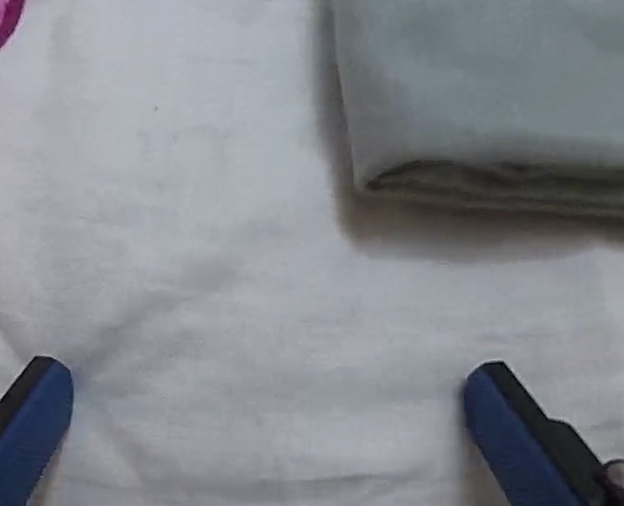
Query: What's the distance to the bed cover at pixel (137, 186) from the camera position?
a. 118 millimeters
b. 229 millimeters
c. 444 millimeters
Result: a. 118 millimeters
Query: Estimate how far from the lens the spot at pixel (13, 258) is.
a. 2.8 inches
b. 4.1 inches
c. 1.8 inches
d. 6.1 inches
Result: b. 4.1 inches
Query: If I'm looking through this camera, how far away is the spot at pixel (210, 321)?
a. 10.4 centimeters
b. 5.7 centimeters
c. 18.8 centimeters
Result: a. 10.4 centimeters
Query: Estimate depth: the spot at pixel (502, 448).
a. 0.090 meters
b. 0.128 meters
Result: a. 0.090 meters
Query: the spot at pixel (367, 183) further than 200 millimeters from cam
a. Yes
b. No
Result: b. No
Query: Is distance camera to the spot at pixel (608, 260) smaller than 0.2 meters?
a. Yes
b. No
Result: a. Yes
